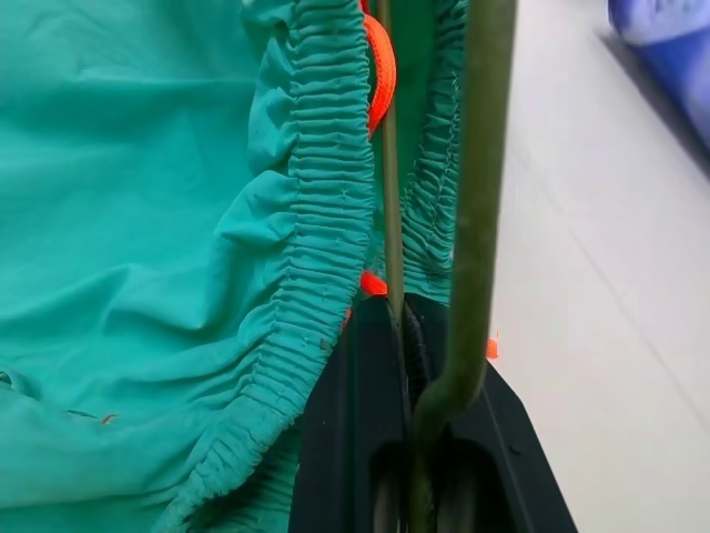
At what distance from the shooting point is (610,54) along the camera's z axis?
42.2 centimetres

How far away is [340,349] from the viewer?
0.073m

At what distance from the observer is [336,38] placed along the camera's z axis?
0.086 metres

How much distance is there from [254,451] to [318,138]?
0.063m

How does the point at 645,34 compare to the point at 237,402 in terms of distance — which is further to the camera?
the point at 645,34

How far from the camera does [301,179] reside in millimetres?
93

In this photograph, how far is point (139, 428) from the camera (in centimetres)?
8.4

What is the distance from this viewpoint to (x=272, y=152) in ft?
0.312

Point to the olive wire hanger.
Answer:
[477,200]

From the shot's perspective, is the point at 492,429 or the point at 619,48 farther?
the point at 619,48

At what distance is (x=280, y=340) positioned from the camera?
0.296 feet

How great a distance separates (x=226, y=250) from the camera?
0.100 m

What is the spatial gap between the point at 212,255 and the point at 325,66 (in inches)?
1.91

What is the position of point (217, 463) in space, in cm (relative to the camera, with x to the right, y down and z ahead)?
(-2.5, 3.6, 8.0)

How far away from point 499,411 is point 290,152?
65 mm

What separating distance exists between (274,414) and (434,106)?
0.264 ft

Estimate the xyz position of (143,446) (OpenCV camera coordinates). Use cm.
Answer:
(-4.0, 3.5, 8.3)

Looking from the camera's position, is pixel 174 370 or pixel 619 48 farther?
pixel 619 48
